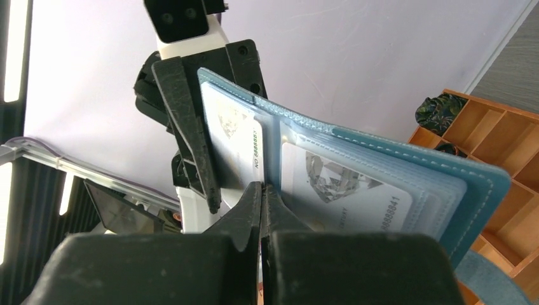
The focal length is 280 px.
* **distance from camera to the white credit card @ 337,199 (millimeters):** 115
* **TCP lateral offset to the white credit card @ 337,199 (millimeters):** right 33
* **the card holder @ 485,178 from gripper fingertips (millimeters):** 97
